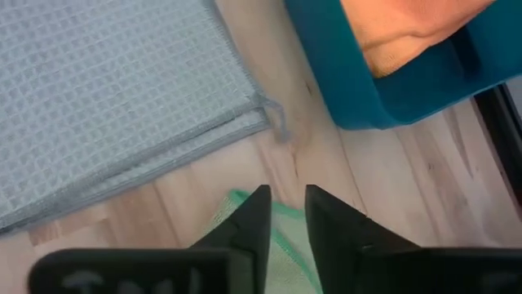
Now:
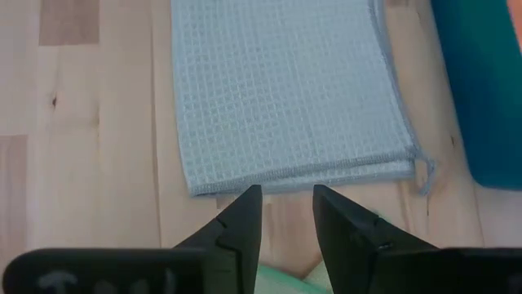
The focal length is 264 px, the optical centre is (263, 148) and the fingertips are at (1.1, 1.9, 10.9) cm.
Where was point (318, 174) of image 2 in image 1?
[157, 157]
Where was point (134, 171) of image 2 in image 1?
out of view
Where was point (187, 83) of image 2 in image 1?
out of view
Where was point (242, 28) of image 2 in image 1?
out of view
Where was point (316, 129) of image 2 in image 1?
[138, 106]
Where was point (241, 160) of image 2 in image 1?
[48, 173]
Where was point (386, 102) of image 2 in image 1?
[215, 51]
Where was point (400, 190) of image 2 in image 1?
[257, 145]
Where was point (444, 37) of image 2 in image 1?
out of view
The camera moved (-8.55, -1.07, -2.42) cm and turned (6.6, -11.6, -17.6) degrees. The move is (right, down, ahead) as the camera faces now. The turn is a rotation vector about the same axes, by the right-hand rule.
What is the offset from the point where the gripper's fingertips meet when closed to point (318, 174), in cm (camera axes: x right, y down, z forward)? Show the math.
Match in image 1: (157, 157)
Lens distortion: small
Corrected for the turn = (157, 157) rotated by (-6.6, 11.6, 17.6) degrees = (212, 163)
Parallax in x = 212 − 318 = -106 px
Pixels from centre = 212 − 263 = -51 px
Depth = (focal length × move right − pixels from centre × move ahead) / parallax = (264 × (-8.55) − (-51) × (-2.42)) / (-106) = (-2257.2 − 123.42) / (-106) = -2380.62 / (-106) = 22.5 cm
Right of the camera = (x − centre x) × depth / focal length = (318 − 263) × 22.5 / 264 = 4.7 cm
Down from the camera = (y − centre y) × depth / focal length = (174 − 148) × 22.5 / 264 = 2.2 cm
Offset = (right, down, depth) − fingertips = (4.7, 2.2, 22.5) − (1.1, 1.9, 10.9) = (3.6, 0.3, 11.6) cm
If I closed now, would that point be between the fingertips? no
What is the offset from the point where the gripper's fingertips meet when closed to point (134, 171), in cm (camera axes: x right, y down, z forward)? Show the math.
Match in image 1: out of view, so can't triangulate
Depth ≈ 20.4 cm
Right of the camera = (x − centre x) × depth / focal length = (134 − 263) × 20.4 / 264 = -10.0 cm
Down from the camera = (y − centre y) × depth / focal length = (171 − 148) × 20.4 / 264 = 1.8 cm
Offset = (right, down, depth) − fingertips = (-10.0, 1.8, 20.4) − (1.1, 1.9, 10.9) = (-11.1, -0.1, 9.5) cm
If I closed now, would that point be between the fingertips? no
